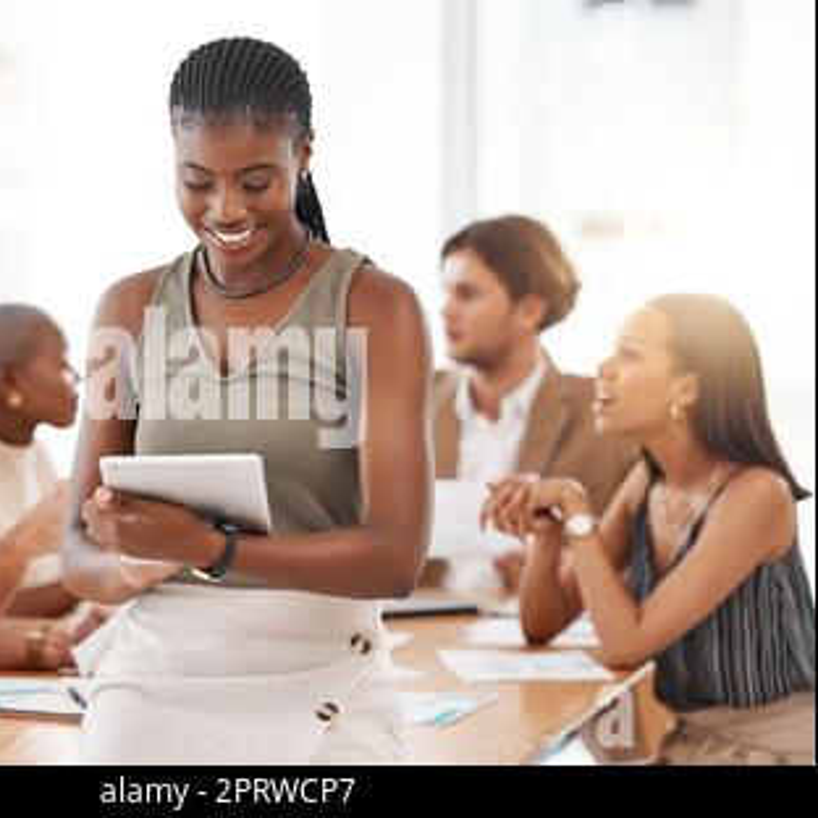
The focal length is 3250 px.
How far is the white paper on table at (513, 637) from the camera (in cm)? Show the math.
Opposite edges: (465, 631), (593, 631)
Actual span ≈ 21.6 cm
Apparent span = 593 - 465 = 128 px
Distance = focal length × actual span / apparent span = 3250 × 21.6 / 128 = 548.4 cm
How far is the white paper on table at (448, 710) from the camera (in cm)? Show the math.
Opposite edges: (399, 697), (497, 697)
Actual span ≈ 13.3 cm
Apparent span = 497 - 399 = 98 px
Distance = focal length × actual span / apparent span = 3250 × 13.3 / 98 = 441.1 cm
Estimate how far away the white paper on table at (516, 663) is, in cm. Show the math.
Opposite edges: (444, 665), (603, 665)
Actual span ≈ 24.3 cm
Apparent span = 603 - 444 = 159 px
Distance = focal length × actual span / apparent span = 3250 × 24.3 / 159 = 496.7 cm
